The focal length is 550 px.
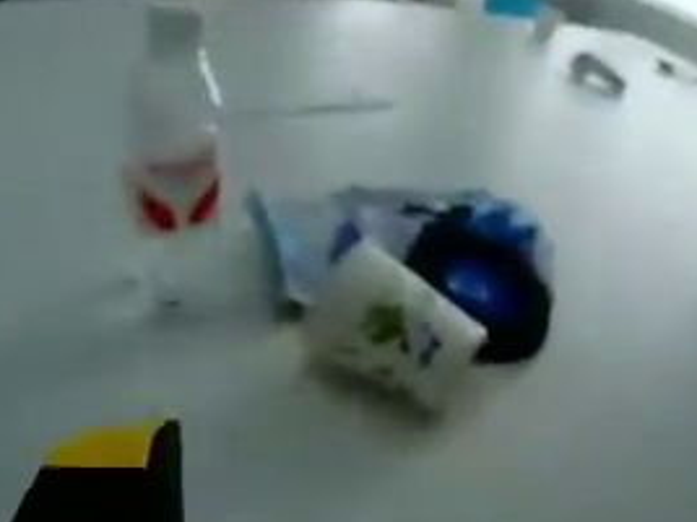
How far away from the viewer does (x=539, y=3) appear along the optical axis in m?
1.831

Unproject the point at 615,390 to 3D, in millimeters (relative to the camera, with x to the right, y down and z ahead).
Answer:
(171, 90, 328)

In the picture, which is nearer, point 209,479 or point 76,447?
point 76,447

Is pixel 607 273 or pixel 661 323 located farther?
pixel 607 273

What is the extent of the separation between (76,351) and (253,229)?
0.169m

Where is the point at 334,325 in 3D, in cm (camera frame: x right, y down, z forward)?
(-0.8, 3.3, 28.4)

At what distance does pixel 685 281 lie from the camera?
1.462 ft

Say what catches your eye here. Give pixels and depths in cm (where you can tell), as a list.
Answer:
- white cup [394,325]: 27.7 cm
- clear water bottle [175,177]
- blue packet [341,229]: 41.0 cm
- dark round coil [485,284]: 38.3 cm

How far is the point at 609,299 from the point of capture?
0.410 meters

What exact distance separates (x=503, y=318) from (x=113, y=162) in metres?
0.347

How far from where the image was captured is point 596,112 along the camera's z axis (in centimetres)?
82.1

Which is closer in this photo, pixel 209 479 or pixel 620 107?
pixel 209 479

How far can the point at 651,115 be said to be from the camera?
89.6 cm

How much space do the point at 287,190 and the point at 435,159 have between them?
17.9 cm

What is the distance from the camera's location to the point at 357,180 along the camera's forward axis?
49.8 cm

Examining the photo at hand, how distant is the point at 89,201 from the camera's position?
0.401 metres

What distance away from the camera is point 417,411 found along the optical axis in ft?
0.986

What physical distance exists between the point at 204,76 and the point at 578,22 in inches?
108.84
